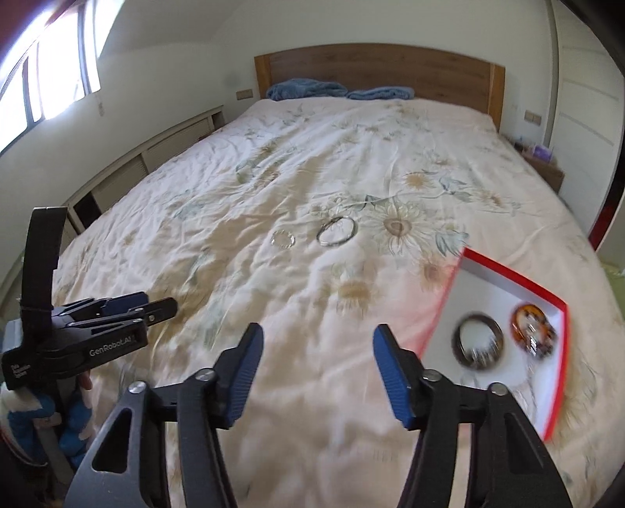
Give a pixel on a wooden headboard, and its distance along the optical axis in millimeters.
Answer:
(375,67), 1205 millimeters

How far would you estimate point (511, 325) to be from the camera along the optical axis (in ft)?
0.795

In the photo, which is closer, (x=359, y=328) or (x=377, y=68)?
(x=359, y=328)

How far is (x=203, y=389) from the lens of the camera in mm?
69

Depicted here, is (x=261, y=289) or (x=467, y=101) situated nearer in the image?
(x=261, y=289)

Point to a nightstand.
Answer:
[540, 164]

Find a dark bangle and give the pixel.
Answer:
(478, 343)

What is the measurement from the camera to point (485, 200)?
1.436 feet

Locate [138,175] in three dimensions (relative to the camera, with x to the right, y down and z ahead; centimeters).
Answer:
(-123.6, -62.5, 122.3)

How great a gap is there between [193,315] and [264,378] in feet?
0.497

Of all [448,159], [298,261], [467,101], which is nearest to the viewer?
[298,261]

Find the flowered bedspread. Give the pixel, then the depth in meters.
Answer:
(312, 164), 0.569 meters

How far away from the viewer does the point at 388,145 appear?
686mm

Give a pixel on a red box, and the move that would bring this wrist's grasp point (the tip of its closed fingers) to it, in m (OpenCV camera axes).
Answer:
[514, 276], offset (0.276, -0.022, 0.129)

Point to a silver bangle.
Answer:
(337, 230)

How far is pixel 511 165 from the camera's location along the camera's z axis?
0.621 meters

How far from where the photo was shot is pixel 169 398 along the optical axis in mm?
65

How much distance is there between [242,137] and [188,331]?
3.082 ft

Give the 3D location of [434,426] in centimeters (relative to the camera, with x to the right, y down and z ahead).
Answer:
(3.4, 4.6, 5.3)

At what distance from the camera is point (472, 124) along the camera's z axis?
93.2 cm

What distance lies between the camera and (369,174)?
0.540m

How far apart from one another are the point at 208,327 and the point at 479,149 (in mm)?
1044

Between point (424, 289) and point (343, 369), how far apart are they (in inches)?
5.97
